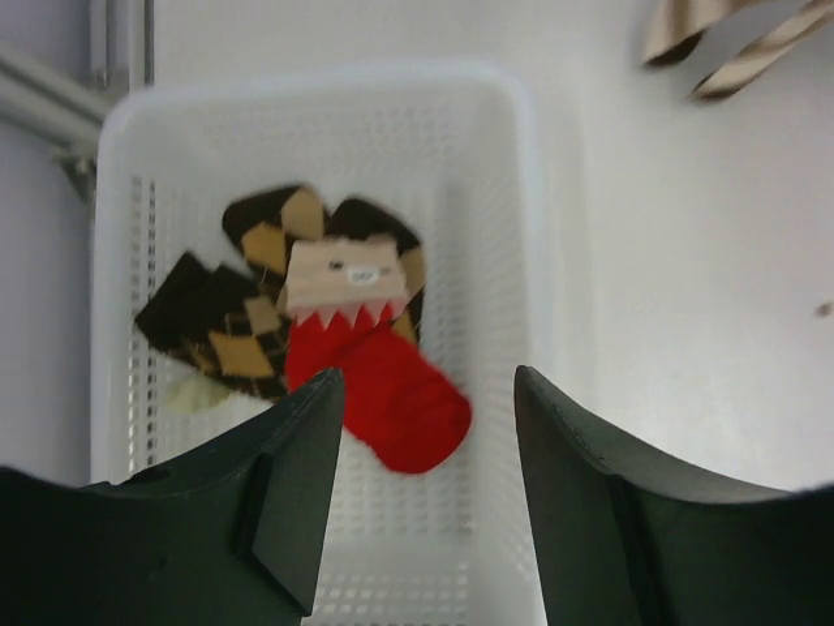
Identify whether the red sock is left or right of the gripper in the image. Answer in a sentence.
To center on the red sock, the arm must translate left.
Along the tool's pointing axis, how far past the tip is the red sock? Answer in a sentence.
Moving straight along its axis, the tool tip reaches the level of the red sock after 9.9 centimetres.
